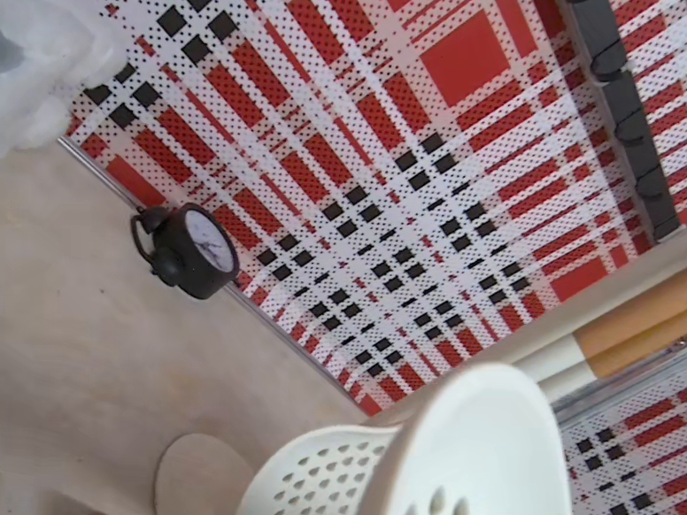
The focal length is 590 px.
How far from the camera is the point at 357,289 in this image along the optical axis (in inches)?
31.26

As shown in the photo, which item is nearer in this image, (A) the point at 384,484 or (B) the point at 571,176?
(A) the point at 384,484

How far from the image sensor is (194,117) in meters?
0.628

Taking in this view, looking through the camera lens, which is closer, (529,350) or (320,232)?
(529,350)

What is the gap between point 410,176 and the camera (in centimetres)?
70.2

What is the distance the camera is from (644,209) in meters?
0.711

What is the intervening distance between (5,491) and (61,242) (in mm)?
211

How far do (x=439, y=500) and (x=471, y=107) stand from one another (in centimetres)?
57.5

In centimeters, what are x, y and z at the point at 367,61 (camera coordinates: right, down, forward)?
(2.3, -17.8, 61.7)

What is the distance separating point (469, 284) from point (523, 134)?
8.06 inches

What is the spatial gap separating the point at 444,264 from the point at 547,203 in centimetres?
14.1

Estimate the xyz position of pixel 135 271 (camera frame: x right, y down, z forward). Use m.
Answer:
(-0.190, 0.013, 0.539)

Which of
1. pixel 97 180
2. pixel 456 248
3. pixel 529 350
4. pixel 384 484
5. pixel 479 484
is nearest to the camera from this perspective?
pixel 384 484

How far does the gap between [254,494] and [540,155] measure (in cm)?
51.1

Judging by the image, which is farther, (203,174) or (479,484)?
(203,174)

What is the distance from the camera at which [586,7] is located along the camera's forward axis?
22.31 inches

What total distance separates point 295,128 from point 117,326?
283 mm

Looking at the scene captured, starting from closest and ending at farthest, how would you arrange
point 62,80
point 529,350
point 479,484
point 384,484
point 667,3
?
point 384,484
point 479,484
point 529,350
point 62,80
point 667,3

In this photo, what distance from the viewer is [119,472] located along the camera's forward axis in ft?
1.278

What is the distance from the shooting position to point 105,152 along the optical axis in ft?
2.085

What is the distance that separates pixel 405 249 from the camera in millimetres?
764

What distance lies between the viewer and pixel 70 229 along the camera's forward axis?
49.3 cm

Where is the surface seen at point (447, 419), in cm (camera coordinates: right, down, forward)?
(2.0, 3.0, 11.6)
